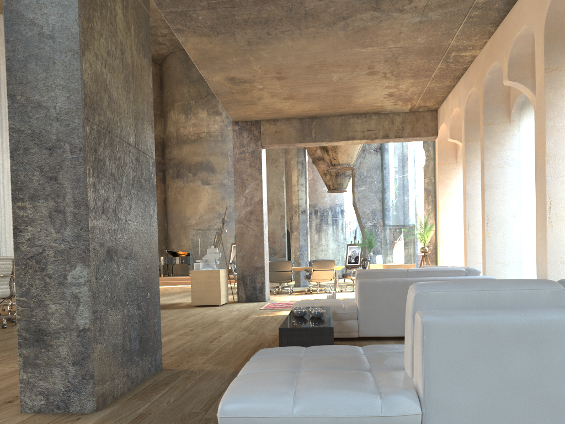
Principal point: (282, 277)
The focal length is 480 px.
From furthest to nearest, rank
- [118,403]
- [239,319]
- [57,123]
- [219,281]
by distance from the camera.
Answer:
[219,281] → [239,319] → [118,403] → [57,123]

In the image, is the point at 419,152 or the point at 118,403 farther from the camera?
the point at 419,152

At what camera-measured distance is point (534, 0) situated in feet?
17.5

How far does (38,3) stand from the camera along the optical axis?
2.66 meters

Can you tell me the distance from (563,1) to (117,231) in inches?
198

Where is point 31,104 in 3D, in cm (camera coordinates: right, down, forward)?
(-139, -96, 268)

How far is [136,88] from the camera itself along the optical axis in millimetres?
3415

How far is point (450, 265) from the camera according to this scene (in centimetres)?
1004

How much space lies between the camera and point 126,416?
8.59 ft

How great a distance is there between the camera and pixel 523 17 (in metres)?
5.60

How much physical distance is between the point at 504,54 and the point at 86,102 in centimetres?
562

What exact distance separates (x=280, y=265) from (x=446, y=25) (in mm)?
7107

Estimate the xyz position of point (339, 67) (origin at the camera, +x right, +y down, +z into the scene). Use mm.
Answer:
(893, -3290, 7581)

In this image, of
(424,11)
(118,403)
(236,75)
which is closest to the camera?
(118,403)

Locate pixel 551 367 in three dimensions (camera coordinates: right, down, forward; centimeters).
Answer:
(86, 29, 156)

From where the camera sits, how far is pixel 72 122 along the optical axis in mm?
2665

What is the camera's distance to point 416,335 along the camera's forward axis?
1656mm

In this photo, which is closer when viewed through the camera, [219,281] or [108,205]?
[108,205]

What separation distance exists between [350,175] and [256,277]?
10222mm

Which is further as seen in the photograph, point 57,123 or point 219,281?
point 219,281

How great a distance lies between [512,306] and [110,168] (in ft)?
7.82

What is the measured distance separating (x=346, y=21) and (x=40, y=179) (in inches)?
193

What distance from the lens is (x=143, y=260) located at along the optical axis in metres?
3.47
